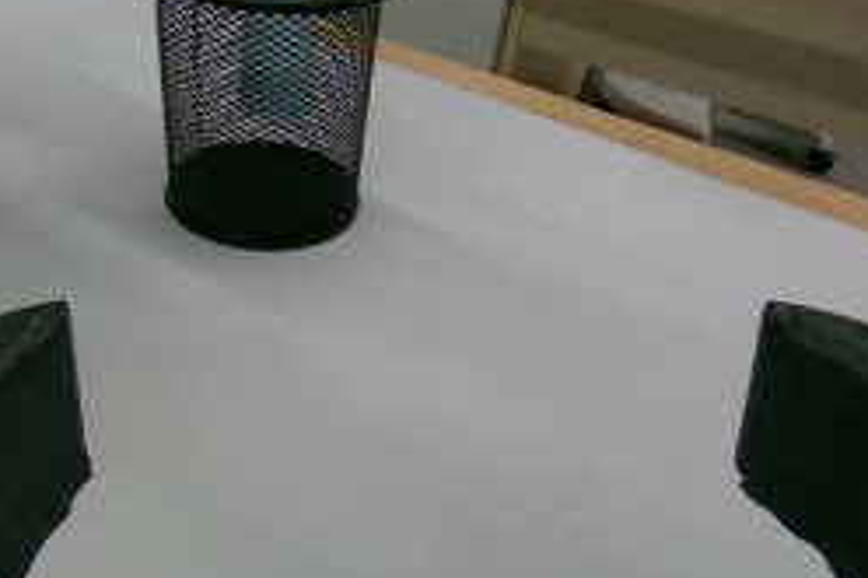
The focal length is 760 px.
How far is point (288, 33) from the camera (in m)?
0.25
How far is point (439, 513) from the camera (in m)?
0.21
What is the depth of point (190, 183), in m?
0.29
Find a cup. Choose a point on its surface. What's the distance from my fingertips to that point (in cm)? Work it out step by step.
Where the fingertips would meet: at (401, 331), depth: about 11.2 cm
Cup: at (267, 92), depth: about 26.5 cm
Forward = object depth - fingertip depth = 26.5 - 11.2 = 15.3 cm
Right of the fingertips: about -3.4 cm
Down from the fingertips: about -7.4 cm
Straight-line distance = sqrt(forward^2 + right^2 + down^2) = sqrt(15.3^2 + (-3.4)^2 + (-7.4)^2) = 17.3 cm
